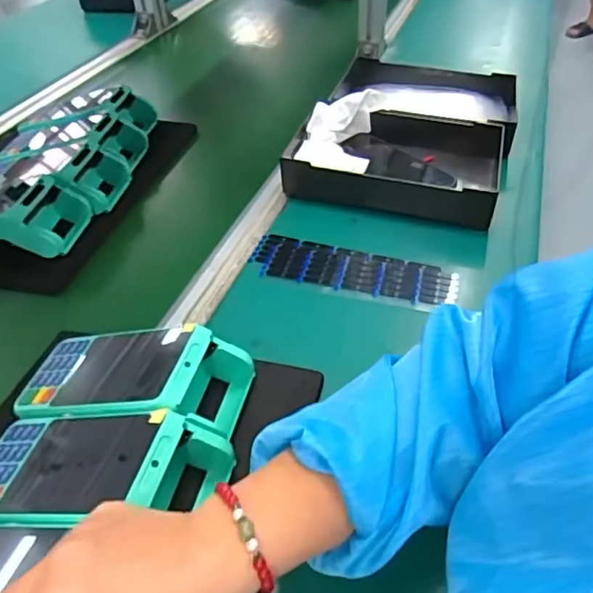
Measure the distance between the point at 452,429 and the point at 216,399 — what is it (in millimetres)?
218

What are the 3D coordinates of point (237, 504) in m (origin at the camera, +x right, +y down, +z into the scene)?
(-0.028, 0.103, 0.296)

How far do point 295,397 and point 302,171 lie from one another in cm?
27.8

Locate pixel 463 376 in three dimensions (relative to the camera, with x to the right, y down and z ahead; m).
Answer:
(0.101, 0.048, 0.327)

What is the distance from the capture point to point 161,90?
110.3 centimetres

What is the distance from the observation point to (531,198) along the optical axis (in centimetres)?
69.7

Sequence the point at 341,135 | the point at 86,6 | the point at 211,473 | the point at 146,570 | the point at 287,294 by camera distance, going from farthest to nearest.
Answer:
the point at 86,6, the point at 341,135, the point at 287,294, the point at 211,473, the point at 146,570

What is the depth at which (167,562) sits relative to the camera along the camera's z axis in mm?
278

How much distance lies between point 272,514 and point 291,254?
1.119 ft

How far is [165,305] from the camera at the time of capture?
644 mm

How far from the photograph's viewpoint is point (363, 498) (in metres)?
0.299

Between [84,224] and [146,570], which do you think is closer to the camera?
[146,570]

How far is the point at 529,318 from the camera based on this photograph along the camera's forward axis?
0.954ft

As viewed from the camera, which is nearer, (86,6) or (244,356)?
(244,356)

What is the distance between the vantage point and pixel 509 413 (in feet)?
1.002

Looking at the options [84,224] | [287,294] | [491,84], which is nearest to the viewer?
[287,294]

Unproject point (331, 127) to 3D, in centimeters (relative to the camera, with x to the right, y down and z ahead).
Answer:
(4.7, -22.2, 70.9)

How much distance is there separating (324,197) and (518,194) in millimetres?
263

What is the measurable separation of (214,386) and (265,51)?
1047 mm

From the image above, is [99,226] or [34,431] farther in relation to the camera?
[99,226]

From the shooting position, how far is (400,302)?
1.780ft

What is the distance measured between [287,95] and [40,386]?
100.1 centimetres

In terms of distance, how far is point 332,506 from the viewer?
0.991ft
